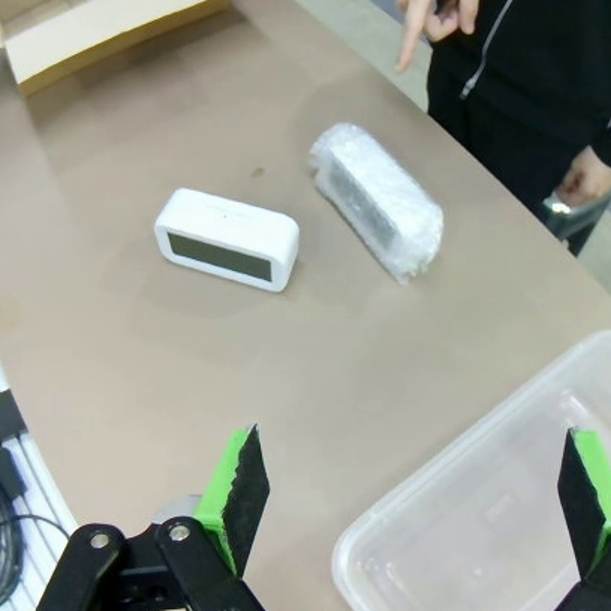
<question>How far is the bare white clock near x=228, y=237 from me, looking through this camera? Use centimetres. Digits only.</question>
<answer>48.7</answer>
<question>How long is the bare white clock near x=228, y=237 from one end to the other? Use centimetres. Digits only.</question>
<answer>14.0</answer>
